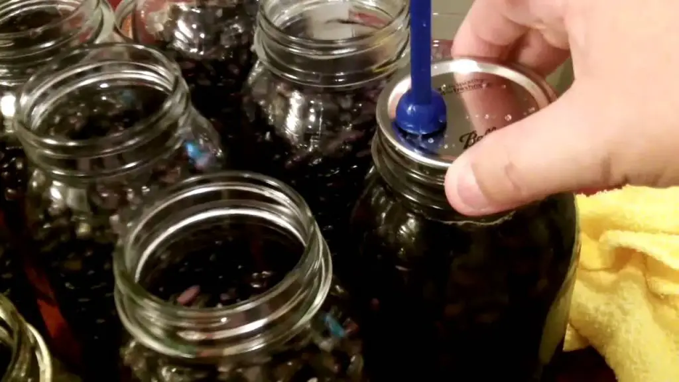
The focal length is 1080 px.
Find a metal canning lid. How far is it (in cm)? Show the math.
Position in the image: (465, 108)
Endpoints: (379, 138), (542, 79)
Span in pixels = sqrt((542 - 379)^2 + (138 - 79)^2) = 173 px
Real span: about 6.4 cm
Distance from the camera = focal length * real span / span in pixels = 1080 * 6.4 / 173 = 40.0 cm
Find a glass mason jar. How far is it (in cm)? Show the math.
Position in the image: (102, 176)
Endpoints: (69, 359), (123, 44)
Span in pixels = sqrt((123 - 69)^2 + (359 - 44)^2) = 320 px
Real span: about 13.1 cm
Distance from the camera = focal length * real span / span in pixels = 1080 * 13.1 / 320 = 44.2 cm
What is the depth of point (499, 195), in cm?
35.8
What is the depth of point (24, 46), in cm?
48.0
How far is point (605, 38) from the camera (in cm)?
34.5
